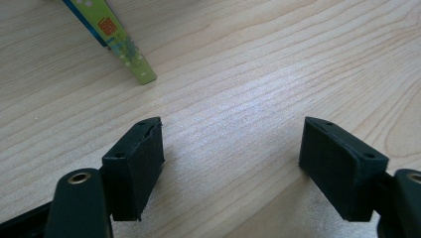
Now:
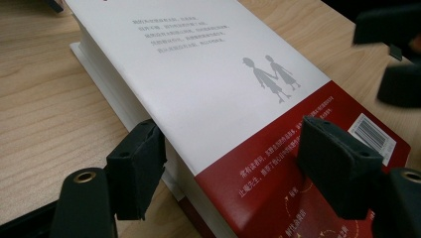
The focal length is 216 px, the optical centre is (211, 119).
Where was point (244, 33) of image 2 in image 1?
out of view
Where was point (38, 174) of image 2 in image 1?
[246, 109]
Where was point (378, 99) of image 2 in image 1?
moved
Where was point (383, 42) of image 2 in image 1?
moved
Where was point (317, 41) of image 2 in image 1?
out of view
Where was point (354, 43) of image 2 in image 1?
out of view
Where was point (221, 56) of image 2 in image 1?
out of view
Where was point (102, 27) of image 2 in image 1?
out of view
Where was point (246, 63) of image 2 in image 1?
out of view
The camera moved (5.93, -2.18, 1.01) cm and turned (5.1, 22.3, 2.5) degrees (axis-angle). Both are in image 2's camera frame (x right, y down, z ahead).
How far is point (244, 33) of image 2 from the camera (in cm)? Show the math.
Same point in image 1: out of view, so can't triangulate
Depth ≈ 16.6 cm
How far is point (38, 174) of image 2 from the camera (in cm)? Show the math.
Same point in image 1: (246, 109)
Lens distortion: small
Without the rotation = (246, 109) rotated by (-5.1, -22.3, -2.5) degrees = (161, 129)
Parallax in x = 161 − 38 = 123 px
Pixels from centre = 161 − 211 = -50 px
Depth = (focal length × move right − pixels from centre × move ahead) / parallax = (216 × 5.93 − (-50) × 1.01) / 123 = (1280.88 − (-50.5)) / 123 = 1331.38 / 123 = 10.8 cm
